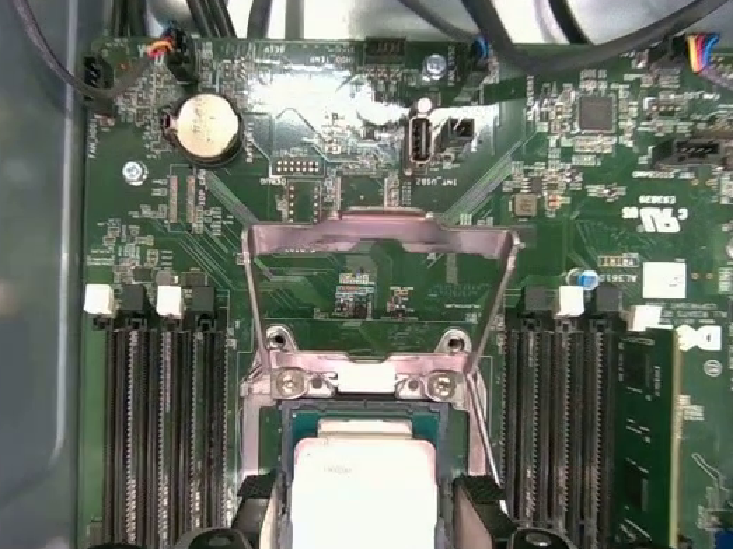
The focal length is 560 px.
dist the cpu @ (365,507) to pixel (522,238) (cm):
9.5
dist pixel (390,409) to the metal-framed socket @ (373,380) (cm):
1.0
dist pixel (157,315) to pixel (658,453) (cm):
14.7
